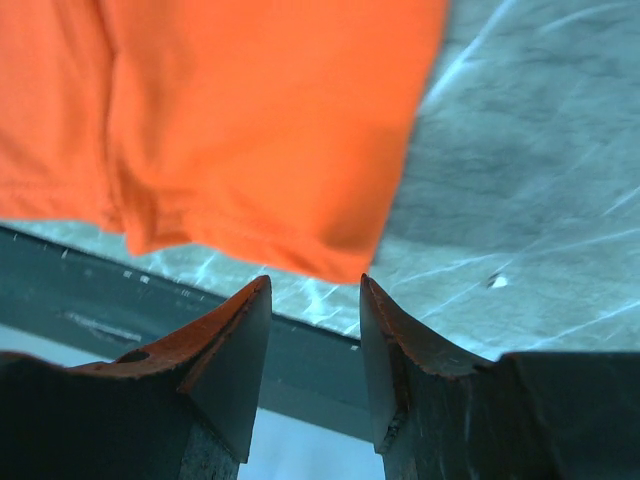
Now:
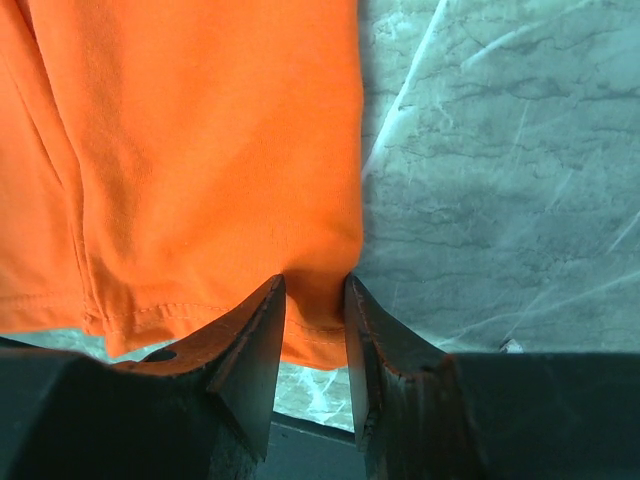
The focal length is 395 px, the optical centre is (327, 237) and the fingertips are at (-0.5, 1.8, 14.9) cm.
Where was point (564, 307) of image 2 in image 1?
[551, 253]
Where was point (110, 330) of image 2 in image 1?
[131, 230]
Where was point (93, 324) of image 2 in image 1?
[112, 222]
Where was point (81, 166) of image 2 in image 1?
[119, 63]
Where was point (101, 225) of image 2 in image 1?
[131, 126]
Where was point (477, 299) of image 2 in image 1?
[482, 238]
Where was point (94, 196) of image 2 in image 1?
[129, 95]
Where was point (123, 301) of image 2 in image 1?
[146, 204]
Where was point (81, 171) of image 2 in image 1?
[117, 68]
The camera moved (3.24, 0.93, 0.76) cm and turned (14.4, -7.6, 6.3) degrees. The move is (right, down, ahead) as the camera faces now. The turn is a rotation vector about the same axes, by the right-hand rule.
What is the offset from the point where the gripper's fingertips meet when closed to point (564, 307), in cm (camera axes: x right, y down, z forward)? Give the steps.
Same point in image 1: (551, 253)
Lens distortion: small
Corrected for the turn = (551, 253) rotated by (-14.4, 7.6, -6.3) degrees = (643, 330)
Shift in x = 643 − 564 = 79 px
Pixels from centre = 643 − 327 = 316 px
Depth = (focal length × move right − pixels from centre × move ahead) ÷ shift = (395 × 3.24 − 316 × 0.76) ÷ 79 = (1279.8 − 240.16) ÷ 79 = 1039.64 ÷ 79 = 13.2 cm
Right of the camera = (x − centre x) × depth ÷ focal length = (564 − 327) × 13.2 ÷ 395 = 7.9 cm
Down from the camera = (y − centre y) × depth ÷ focal length = (307 − 237) × 13.2 ÷ 395 = 2.3 cm
From the fingertips = (right, down, depth) − fingertips = (7.9, 2.3, 13.2) − (-0.5, 1.8, 14.9) = (8.4, 0.5, -1.7) cm
Between the fingers? no
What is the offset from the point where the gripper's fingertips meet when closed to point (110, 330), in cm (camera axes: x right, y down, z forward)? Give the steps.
Same point in image 1: (131, 230)
Lens distortion: small
Corrected for the turn = (131, 230) rotated by (-14.4, 7.6, -6.3) degrees = (193, 347)
Shift in x = 193 − 110 = 83 px
Pixels from centre = 193 − 327 = -134 px
Depth = (focal length × move right − pixels from centre × move ahead) ÷ shift = (395 × 3.24 − (-134) × 0.76) ÷ 83 = (1279.8 − (-101.84)) ÷ 83 = 1381.64 ÷ 83 = 16.6 cm
Right of the camera = (x − centre x) × depth ÷ focal length = (110 − 327) × 16.6 ÷ 395 = -9.1 cm
Down from the camera = (y − centre y) × depth ÷ focal length = (330 − 237) × 16.6 ÷ 395 = 3.9 cm
From the fingertips = (right, down, depth) − fingertips = (-9.1, 3.9, 16.6) − (-0.5, 1.8, 14.9) = (-8.6, 2.1, 1.7) cm
Between the fingers? no
